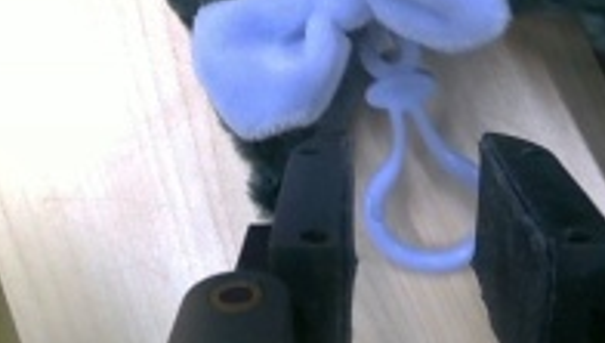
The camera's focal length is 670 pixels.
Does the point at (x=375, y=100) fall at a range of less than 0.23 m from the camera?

Yes.

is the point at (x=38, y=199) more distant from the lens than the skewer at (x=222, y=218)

The camera can't see the skewer from here.

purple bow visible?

Yes.

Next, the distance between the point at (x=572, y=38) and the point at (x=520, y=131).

I get 0.022 m.

